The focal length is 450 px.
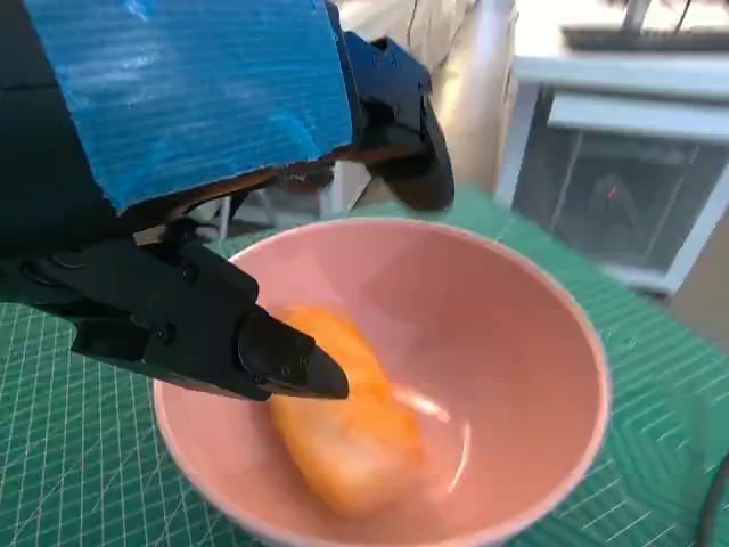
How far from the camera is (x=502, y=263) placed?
256 mm

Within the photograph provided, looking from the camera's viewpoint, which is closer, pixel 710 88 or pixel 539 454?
pixel 539 454

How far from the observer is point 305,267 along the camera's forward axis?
0.873ft

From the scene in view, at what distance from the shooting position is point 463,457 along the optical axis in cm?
23.6

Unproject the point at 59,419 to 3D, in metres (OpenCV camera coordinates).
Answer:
(-0.187, 0.089, 0.273)

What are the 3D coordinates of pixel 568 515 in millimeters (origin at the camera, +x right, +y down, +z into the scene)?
(107, 124, 230)

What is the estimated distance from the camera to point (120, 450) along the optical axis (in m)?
0.258

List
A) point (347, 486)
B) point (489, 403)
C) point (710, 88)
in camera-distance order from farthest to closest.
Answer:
point (710, 88) > point (489, 403) > point (347, 486)

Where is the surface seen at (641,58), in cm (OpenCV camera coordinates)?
(49.0, -38.2, 77.6)

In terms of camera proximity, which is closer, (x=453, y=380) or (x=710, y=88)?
(x=453, y=380)

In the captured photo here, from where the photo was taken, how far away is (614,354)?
320 mm

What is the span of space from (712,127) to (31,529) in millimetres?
1063

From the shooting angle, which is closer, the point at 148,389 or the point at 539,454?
the point at 539,454

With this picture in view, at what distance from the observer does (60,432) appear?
266mm

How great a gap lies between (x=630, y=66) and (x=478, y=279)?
73.7 centimetres

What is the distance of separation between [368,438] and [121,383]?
0.654ft

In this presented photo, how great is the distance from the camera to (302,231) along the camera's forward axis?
0.855 ft

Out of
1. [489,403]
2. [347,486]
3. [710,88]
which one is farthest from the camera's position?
[710,88]

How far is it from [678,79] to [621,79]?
0.293ft

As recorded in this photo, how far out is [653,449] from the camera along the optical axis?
262 mm

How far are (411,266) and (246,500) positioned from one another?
0.164 metres

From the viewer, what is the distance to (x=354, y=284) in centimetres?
28.1

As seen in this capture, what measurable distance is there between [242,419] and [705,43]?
1.052m
